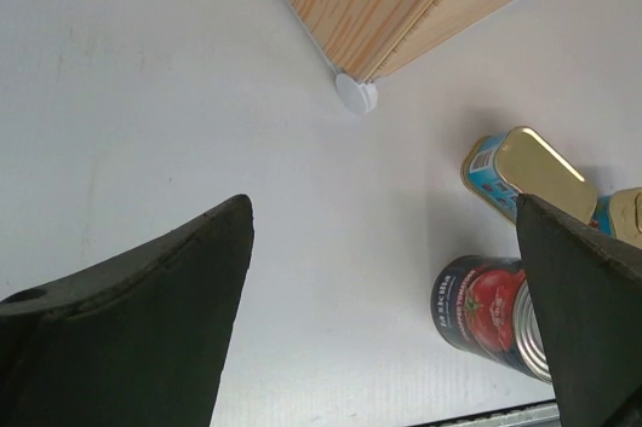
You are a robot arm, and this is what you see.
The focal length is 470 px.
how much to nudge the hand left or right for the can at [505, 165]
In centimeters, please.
Right 9.0cm

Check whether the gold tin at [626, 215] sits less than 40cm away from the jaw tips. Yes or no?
Yes

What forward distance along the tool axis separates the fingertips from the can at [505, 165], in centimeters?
13.7cm

